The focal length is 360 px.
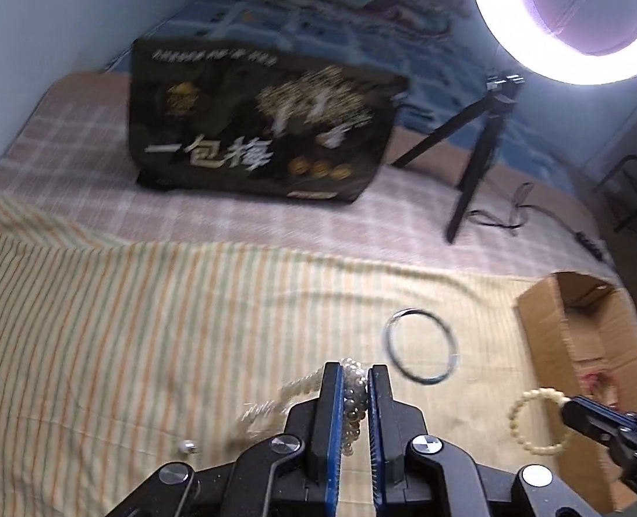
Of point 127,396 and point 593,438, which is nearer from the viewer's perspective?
point 593,438

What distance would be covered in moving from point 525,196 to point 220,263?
0.501 meters

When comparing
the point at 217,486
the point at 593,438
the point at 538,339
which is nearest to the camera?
the point at 217,486

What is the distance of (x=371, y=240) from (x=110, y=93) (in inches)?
15.34

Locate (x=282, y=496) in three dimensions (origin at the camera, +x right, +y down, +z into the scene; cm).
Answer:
(-0.9, 4.9, 6.2)

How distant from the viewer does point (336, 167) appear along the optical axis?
0.331 metres

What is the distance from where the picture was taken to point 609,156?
165.7 cm

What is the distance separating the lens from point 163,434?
0.198 m

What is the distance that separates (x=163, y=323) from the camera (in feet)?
0.801

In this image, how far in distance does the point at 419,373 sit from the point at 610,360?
0.999ft

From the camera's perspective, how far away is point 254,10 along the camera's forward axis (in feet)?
2.489

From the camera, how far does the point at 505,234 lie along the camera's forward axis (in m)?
0.440

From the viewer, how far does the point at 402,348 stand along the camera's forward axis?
0.949 ft

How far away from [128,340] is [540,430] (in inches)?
14.55

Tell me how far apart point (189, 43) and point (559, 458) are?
0.485 m

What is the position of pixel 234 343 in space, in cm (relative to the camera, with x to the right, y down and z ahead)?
(-6.2, 6.1, 25.2)

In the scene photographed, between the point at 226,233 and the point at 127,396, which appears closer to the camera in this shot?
the point at 127,396

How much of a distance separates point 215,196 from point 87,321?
16.7 centimetres

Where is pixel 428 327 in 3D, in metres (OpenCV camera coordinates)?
(0.099, 0.062, 0.309)

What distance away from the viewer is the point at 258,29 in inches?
26.50

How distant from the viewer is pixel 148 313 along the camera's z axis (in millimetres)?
244

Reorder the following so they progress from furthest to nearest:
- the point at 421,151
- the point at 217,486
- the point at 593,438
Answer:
1. the point at 421,151
2. the point at 593,438
3. the point at 217,486
